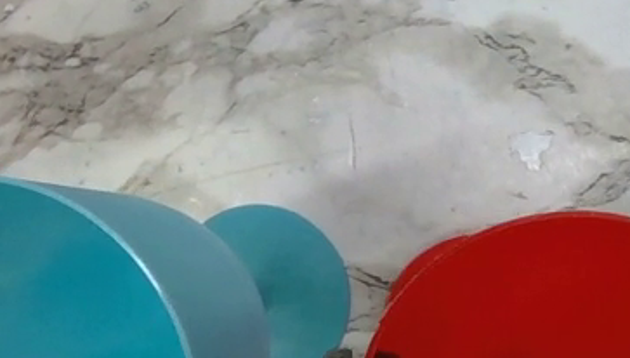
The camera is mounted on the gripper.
Prompt: What's the z-distance of the spot at (x=35, y=143) from the camera?
1: 329 mm 2: 150 mm
Response: 1

Prompt: What's the z-distance of the spot at (x=85, y=329) from the camera?
1: 219 mm 2: 103 mm
Response: 1

Prompt: What's the z-distance of the spot at (x=75, y=223) from the camera?
1: 195 mm 2: 334 mm
Response: 1

Prompt: What's the z-distance of the spot at (x=427, y=185) from the camera?
1: 541 mm 2: 292 mm
Response: 2

Prompt: What's the z-distance of the spot at (x=188, y=86) from the camera?
1: 1473 mm 2: 315 mm 3: 527 mm 4: 881 mm
Response: 2

